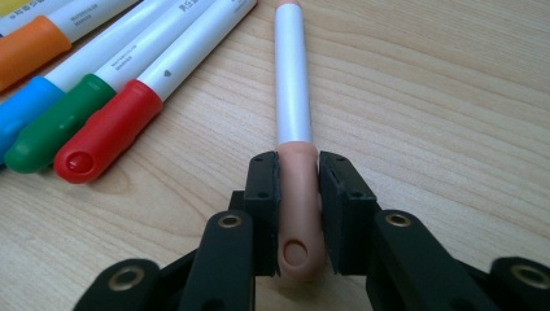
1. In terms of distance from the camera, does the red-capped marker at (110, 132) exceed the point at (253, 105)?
No
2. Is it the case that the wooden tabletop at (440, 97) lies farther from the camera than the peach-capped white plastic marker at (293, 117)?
Yes
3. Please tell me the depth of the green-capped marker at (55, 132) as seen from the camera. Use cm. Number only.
11.1
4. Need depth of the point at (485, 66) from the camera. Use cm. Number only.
14.4
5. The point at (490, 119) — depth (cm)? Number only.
13.1
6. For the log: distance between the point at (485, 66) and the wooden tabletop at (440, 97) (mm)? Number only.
35
